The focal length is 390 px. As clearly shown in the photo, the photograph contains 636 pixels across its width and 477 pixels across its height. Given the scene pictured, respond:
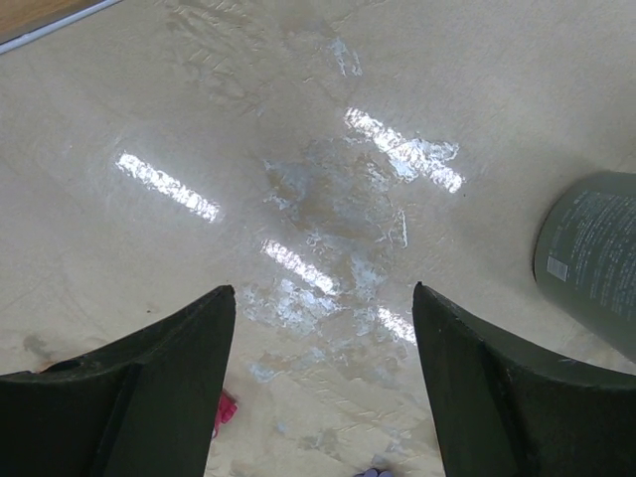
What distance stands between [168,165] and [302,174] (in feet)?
0.276

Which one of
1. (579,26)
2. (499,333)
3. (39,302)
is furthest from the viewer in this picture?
(39,302)

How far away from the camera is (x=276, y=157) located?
239 mm

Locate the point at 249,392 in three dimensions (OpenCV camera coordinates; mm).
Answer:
(-54, 106, 279)

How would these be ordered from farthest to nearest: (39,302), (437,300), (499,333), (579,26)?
(39,302), (579,26), (437,300), (499,333)

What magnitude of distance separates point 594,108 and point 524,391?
229 millimetres

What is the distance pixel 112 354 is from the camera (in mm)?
81

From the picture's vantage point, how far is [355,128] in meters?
0.233

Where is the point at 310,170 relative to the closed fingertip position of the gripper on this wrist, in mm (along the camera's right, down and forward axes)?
(-8, -63, 91)

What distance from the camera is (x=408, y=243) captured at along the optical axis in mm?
249

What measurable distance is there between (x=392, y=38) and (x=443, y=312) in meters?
0.176

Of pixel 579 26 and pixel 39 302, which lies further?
pixel 39 302

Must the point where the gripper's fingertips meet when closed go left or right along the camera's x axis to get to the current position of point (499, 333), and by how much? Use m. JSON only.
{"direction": "right", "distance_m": 0.044}

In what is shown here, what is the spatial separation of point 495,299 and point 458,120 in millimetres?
117

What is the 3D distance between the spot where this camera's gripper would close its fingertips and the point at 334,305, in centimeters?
11.4

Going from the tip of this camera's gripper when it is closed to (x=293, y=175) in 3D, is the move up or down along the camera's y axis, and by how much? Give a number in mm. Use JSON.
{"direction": "up", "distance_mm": 61}

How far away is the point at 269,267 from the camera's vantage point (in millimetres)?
256

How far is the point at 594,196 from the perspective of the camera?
20.9cm

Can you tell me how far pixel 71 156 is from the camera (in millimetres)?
243

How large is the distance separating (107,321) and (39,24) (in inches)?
7.32

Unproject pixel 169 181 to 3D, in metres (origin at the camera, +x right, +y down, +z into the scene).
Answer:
(-0.098, -0.040, 0.245)

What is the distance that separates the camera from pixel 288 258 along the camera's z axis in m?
0.254

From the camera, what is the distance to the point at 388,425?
0.282m

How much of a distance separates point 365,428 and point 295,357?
76mm

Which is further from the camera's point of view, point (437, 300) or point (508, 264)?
point (508, 264)

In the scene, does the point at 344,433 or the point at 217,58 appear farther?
the point at 344,433

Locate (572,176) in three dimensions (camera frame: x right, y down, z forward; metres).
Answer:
(0.150, -0.042, 0.235)
